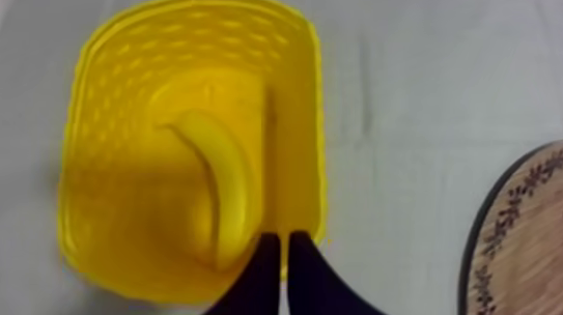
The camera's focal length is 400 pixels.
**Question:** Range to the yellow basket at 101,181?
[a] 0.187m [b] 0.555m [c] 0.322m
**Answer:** c

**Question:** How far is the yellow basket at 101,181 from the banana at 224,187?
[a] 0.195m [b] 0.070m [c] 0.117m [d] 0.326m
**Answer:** c

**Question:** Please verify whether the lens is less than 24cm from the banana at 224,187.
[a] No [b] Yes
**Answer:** a

